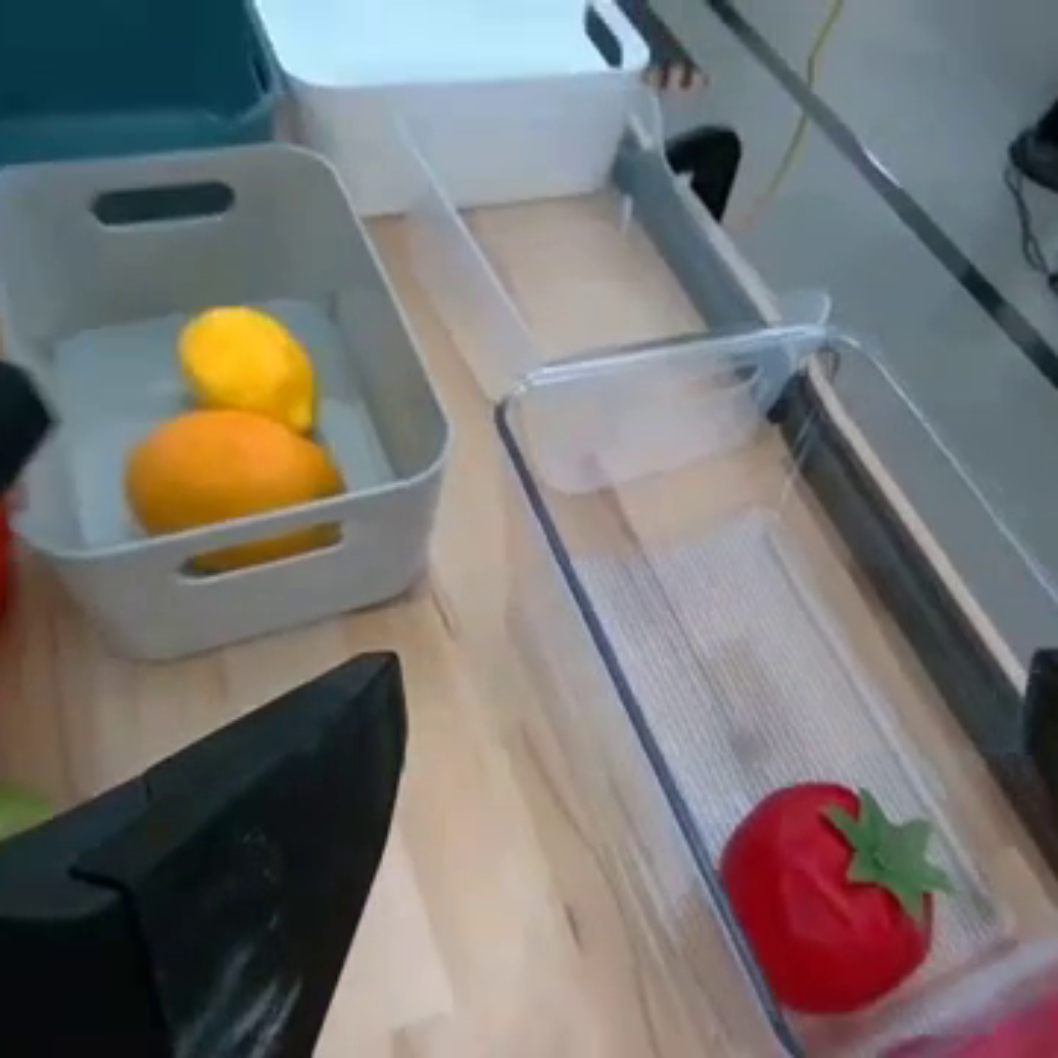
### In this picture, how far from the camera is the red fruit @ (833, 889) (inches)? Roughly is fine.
Around 11 in

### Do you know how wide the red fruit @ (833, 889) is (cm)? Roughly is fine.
Around 7 cm

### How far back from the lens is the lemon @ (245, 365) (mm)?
Around 383 mm

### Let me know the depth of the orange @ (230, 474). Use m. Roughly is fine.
Around 0.34 m

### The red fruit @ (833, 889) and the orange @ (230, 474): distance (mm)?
Around 243 mm

